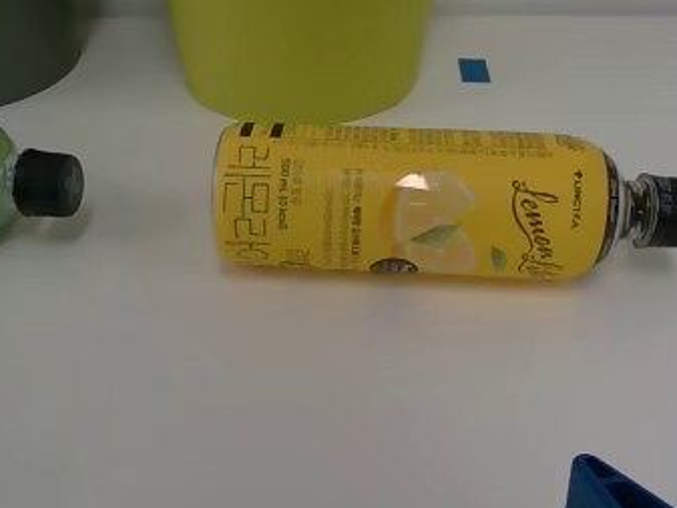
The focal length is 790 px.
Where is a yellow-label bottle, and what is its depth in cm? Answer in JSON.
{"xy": [412, 201], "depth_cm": 32.3}
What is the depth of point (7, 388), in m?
0.312
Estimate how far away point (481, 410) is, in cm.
29.8
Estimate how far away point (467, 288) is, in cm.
35.5
